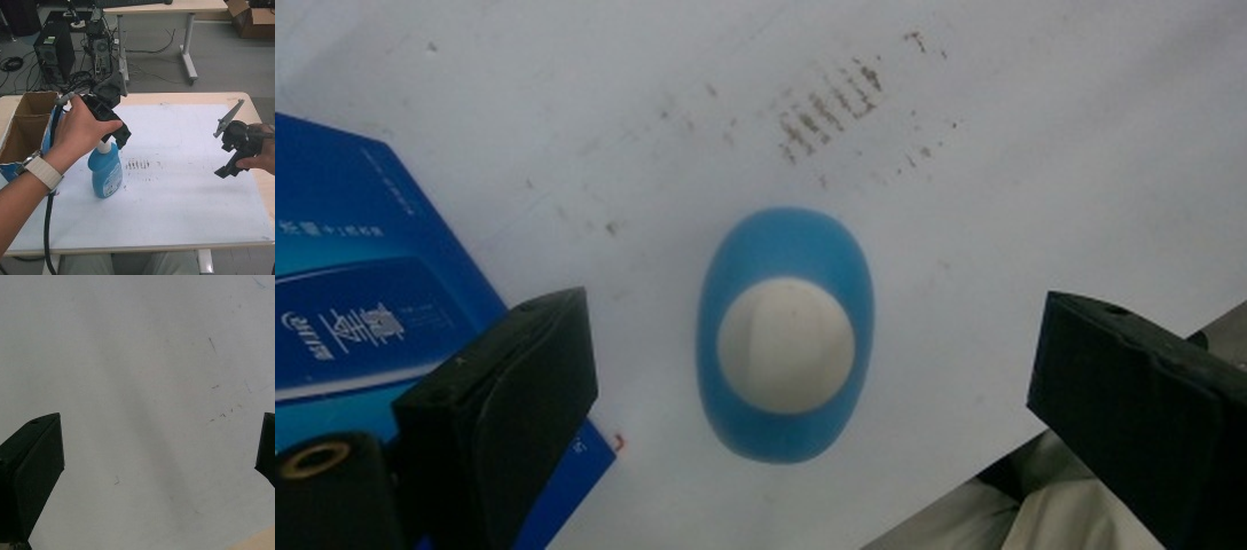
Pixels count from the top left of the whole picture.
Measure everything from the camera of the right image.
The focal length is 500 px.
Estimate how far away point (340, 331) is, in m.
0.196
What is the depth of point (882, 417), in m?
0.310
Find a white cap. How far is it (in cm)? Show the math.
Position in the image: (788, 344)
Edges: (786, 279), (786, 413)
Apparent size = 413 - 279 = 134 px
True size ~ 3.5 cm
Distance = focal length * true size / apparent size = 500 * 3.5 / 134 = 13.1 cm
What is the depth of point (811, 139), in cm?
29.7
